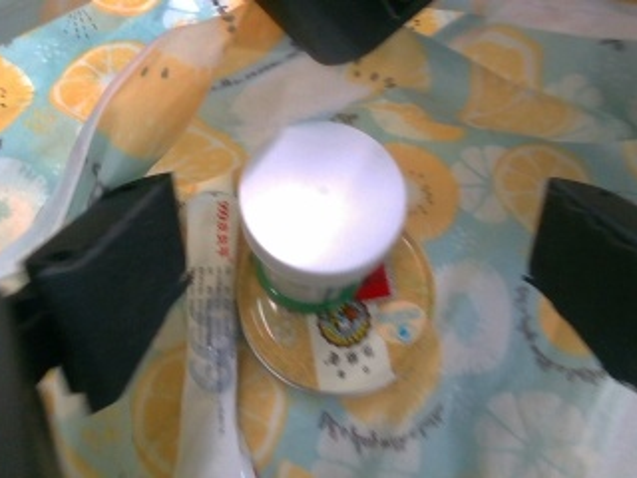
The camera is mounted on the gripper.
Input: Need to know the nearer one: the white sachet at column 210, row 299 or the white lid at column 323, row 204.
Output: The white lid is closer to the camera.
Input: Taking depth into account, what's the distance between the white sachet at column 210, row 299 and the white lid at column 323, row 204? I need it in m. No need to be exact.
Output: ~0.06 m
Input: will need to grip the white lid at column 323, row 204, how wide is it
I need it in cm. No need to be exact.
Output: The white lid at column 323, row 204: about 4 cm.
